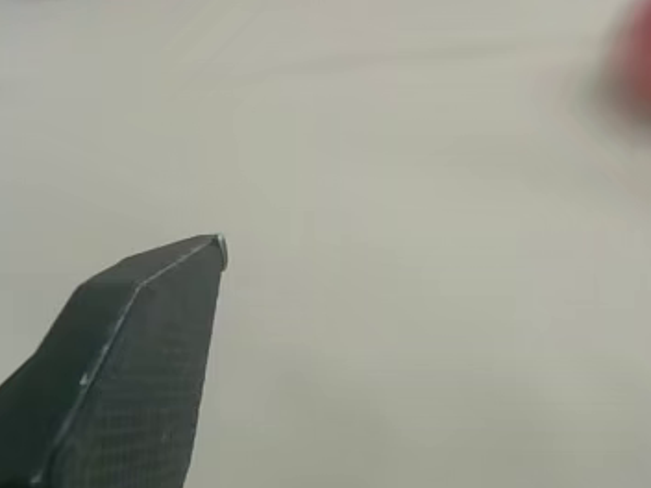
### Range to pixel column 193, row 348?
approximately 9.0 cm

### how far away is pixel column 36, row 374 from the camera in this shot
approximately 6.7 cm

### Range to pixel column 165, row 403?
approximately 7.9 cm

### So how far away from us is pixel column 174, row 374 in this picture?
approximately 8.3 cm

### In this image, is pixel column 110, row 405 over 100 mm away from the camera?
no

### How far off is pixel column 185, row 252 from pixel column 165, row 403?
approximately 2.1 cm

